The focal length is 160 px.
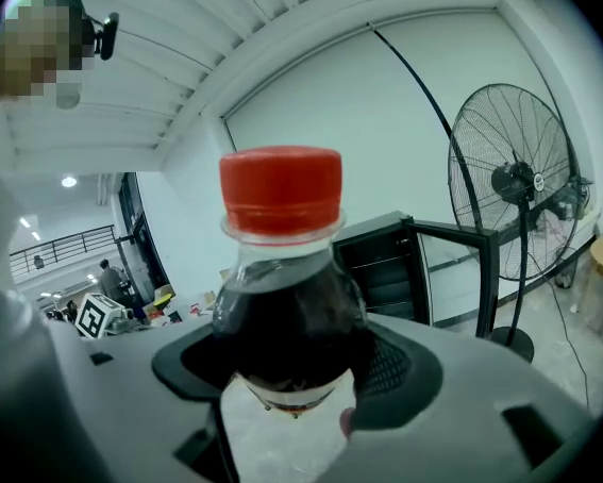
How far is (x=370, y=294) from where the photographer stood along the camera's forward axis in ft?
3.544

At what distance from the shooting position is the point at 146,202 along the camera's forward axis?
7.184 feet

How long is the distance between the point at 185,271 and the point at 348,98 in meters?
2.920

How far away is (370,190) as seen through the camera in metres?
1.142

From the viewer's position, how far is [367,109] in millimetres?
958

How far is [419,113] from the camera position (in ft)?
2.719

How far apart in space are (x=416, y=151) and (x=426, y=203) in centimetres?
38.5

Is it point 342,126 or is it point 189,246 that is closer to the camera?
point 342,126

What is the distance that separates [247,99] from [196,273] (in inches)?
89.61

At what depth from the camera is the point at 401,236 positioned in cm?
68.1

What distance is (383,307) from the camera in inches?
42.05

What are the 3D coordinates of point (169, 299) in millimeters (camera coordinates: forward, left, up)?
(2344, 2410, -1103)

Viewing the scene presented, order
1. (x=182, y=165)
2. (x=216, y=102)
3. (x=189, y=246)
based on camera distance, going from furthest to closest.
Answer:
1. (x=189, y=246)
2. (x=182, y=165)
3. (x=216, y=102)

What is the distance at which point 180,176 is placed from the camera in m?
1.616

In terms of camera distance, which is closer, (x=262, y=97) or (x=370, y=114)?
(x=370, y=114)

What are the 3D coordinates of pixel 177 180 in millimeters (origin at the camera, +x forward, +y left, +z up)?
(1661, 1610, 790)

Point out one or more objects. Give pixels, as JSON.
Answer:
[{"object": "drink", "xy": [286, 321]}]

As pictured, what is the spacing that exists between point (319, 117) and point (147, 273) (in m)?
6.034
